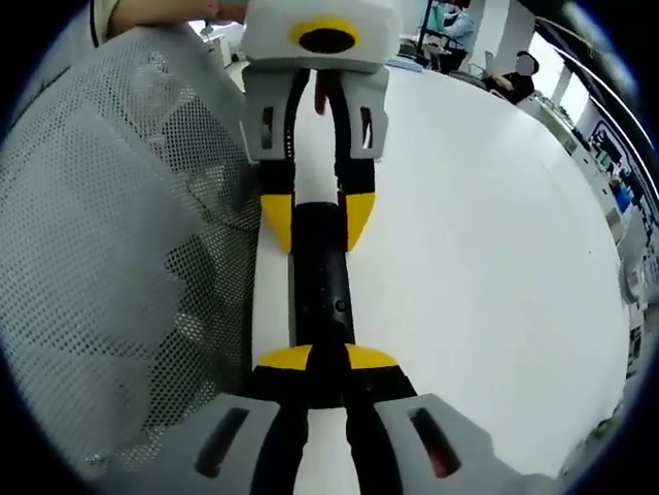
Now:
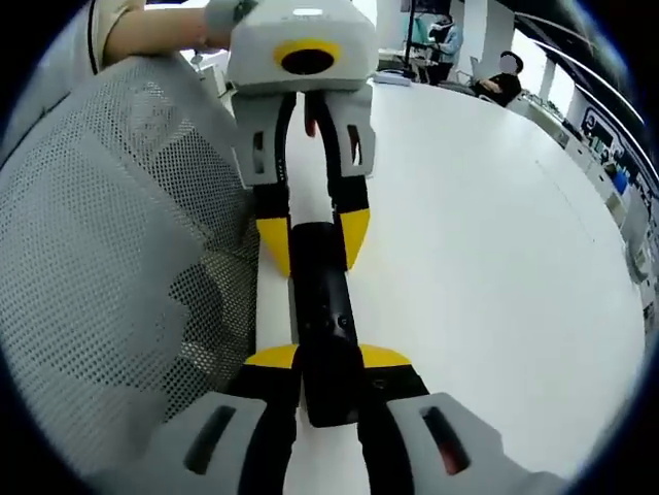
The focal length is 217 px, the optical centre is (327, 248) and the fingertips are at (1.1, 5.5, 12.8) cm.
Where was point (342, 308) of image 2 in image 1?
[340, 292]
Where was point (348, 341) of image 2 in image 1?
[345, 326]
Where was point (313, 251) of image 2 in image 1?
[316, 230]
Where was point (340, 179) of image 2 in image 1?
[348, 161]
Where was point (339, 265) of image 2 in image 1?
[340, 246]
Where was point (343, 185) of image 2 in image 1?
[351, 166]
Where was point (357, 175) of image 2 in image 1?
[366, 158]
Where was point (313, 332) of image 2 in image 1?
[310, 315]
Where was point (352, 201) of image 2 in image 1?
[359, 184]
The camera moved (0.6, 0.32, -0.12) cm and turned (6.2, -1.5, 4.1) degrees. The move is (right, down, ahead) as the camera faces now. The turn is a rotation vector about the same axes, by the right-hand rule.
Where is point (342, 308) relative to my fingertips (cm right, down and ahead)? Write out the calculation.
Same point in image 1: (340, 292)
Lens distortion: small
Corrected for the turn = (340, 292) rotated by (-6.2, 1.5, -4.1) degrees = (350, 316)
Shift in x = 350 - 342 = 8 px, too small to triangulate
Estimated depth ~ 14.7 cm
Right of the camera = (x - centre x) * depth / focal length = (342 - 327) * 14.7 / 217 = 1.0 cm
Down from the camera = (y - centre y) * depth / focal length = (308 - 248) * 14.7 / 217 = 4.1 cm
Offset = (right, down, depth) - fingertips = (1.0, 4.1, 14.7) - (1.1, 5.5, 12.8) = (-0.1, -1.4, 1.9) cm
Between the fingers? no
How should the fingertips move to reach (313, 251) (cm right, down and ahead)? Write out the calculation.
Same point in image 1: (316, 230)
Lens distortion: small
Corrected for the turn = (316, 230) rotated by (-6.2, 1.5, -4.1) degrees = (321, 254)
Shift in x = 321 - 313 = 8 px, too small to triangulate
Estimated depth ~ 17.2 cm
Right of the camera = (x - centre x) * depth / focal length = (313 - 327) * 17.2 / 217 = -1.1 cm
Down from the camera = (y - centre y) * depth / focal length = (251 - 248) * 17.2 / 217 = 0.2 cm
Offset = (right, down, depth) - fingertips = (-1.1, 0.2, 17.2) - (1.1, 5.5, 12.8) = (-2.2, -5.3, 4.4) cm
Between the fingers? no
